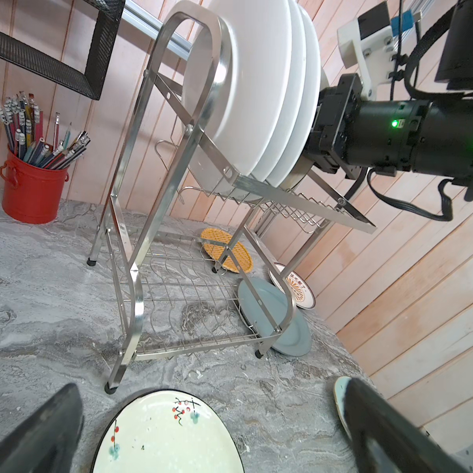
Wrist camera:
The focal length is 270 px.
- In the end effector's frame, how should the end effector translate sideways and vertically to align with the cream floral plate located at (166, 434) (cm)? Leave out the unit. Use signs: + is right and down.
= (-5.9, 28.4)
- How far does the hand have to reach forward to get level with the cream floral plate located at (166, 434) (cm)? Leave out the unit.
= 15.0
